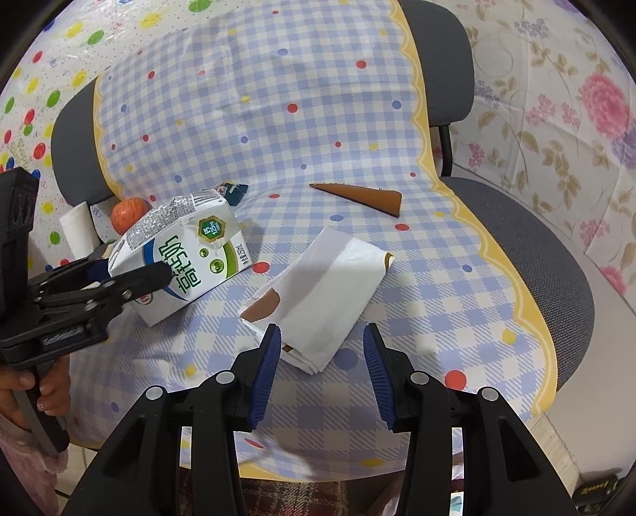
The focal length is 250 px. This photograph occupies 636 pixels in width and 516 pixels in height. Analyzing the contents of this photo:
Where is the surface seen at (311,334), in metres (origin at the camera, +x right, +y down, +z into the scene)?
(-0.006, 0.040, 0.149)

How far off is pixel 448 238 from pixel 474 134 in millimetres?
383

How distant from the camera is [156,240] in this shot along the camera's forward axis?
5.65 inches

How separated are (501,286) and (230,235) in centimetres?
23.1

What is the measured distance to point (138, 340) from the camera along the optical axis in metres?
0.158

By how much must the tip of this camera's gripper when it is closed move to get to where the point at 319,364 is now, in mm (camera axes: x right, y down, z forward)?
(-2, 19, 10)

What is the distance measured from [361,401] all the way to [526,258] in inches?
8.28

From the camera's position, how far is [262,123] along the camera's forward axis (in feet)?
1.037

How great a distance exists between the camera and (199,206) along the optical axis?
0.539ft

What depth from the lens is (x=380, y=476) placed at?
13.5 cm

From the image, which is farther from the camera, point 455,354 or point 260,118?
point 260,118

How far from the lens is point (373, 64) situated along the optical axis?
26.5 cm

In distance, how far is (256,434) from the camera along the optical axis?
4.95 inches

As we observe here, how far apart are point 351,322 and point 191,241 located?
0.130m

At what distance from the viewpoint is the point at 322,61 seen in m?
0.263

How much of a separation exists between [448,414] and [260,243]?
0.715ft

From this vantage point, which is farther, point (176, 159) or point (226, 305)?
point (176, 159)

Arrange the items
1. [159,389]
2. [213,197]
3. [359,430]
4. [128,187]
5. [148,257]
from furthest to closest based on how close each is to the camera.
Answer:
[128,187] > [213,197] > [148,257] > [359,430] > [159,389]

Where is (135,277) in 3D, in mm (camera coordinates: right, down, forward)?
(-118, 4, 124)

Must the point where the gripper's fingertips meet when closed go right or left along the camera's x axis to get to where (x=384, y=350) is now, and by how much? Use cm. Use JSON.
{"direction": "right", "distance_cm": 2.5}

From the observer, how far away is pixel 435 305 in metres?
0.169

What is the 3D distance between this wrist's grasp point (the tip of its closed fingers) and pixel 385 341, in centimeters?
4.9

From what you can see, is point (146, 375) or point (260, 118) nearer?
point (146, 375)

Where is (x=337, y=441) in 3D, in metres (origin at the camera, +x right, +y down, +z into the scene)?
(0.010, 0.100, 0.118)

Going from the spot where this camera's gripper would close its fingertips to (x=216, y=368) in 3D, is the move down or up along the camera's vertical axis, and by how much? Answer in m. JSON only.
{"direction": "down", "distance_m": 0.027}

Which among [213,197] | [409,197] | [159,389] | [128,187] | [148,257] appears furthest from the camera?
[128,187]

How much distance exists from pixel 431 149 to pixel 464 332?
348 millimetres
